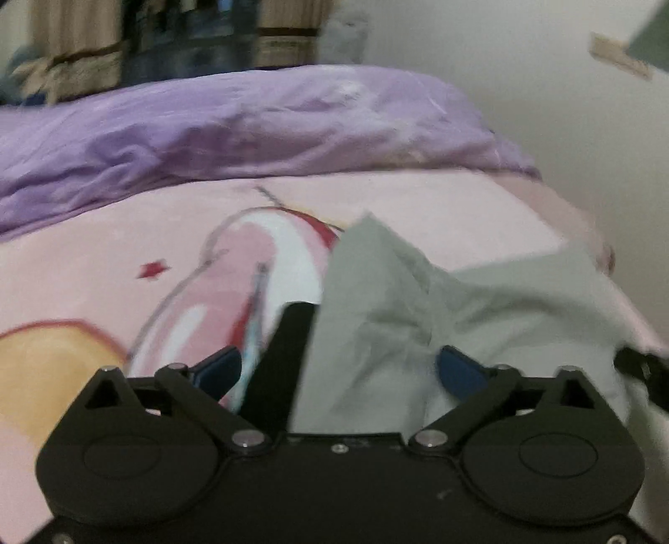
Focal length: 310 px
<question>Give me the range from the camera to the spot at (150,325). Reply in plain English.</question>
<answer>It's roughly 14.6 cm from the lens.</answer>
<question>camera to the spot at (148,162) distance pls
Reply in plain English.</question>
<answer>Depth: 24.8 cm.</answer>
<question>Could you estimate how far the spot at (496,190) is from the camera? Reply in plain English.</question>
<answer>33.4 cm from the camera.</answer>
